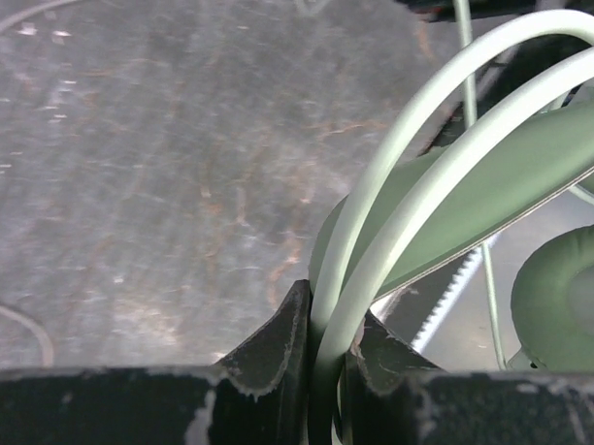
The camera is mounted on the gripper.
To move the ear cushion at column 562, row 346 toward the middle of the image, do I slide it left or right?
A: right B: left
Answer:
B
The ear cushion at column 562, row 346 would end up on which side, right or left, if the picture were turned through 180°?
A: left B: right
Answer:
A
